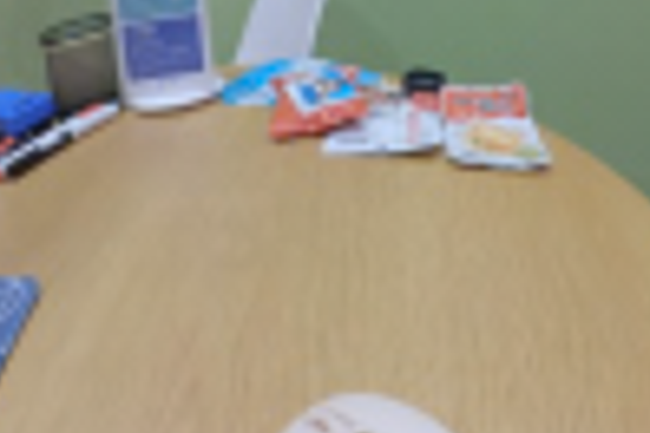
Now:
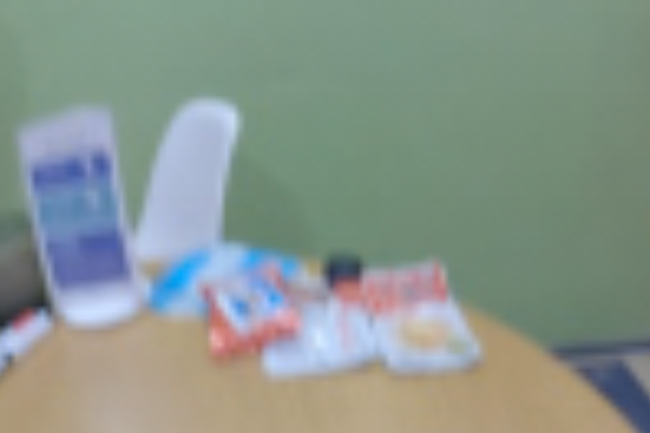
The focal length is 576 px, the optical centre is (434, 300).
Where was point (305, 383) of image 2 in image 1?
[360, 164]
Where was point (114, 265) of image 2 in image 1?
[190, 56]
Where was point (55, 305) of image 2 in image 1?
[125, 94]
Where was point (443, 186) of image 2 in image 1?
[548, 56]
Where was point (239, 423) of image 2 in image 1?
[282, 190]
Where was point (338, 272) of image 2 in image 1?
[416, 82]
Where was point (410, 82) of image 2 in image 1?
out of view
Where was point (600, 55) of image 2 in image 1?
out of view
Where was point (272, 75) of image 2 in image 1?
out of view
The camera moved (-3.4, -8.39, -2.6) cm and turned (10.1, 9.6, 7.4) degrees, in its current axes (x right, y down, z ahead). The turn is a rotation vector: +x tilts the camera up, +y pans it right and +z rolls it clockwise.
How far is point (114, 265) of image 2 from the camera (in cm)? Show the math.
Same point in image 1: (190, 56)
Lens distortion: too large to triangulate
Estimated depth ≈ 49.7 cm
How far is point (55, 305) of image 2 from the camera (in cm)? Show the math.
Same point in image 1: (125, 94)
Lens distortion: too large to triangulate
Estimated depth ≈ 49.2 cm
